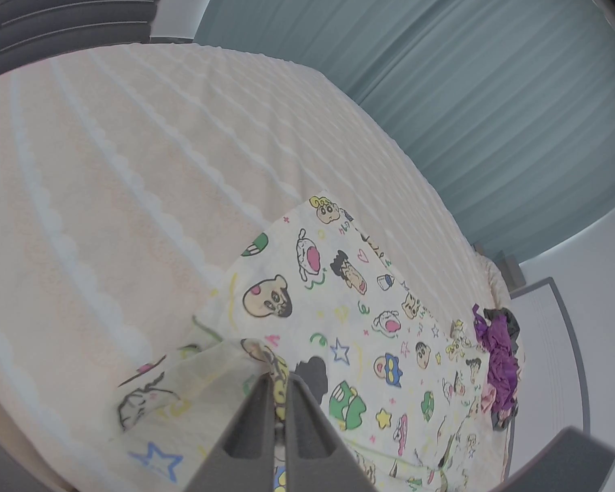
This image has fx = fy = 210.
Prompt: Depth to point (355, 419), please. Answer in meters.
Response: Approximately 0.157 m.

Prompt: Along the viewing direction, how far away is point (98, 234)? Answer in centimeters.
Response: It's 10.9 cm away.

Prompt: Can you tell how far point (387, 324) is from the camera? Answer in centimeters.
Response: About 25.8 cm.

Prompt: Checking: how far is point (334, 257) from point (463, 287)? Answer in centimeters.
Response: I get 62.4 cm.

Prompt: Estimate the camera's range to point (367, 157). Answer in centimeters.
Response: About 56.7 cm.

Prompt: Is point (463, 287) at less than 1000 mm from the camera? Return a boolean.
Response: True

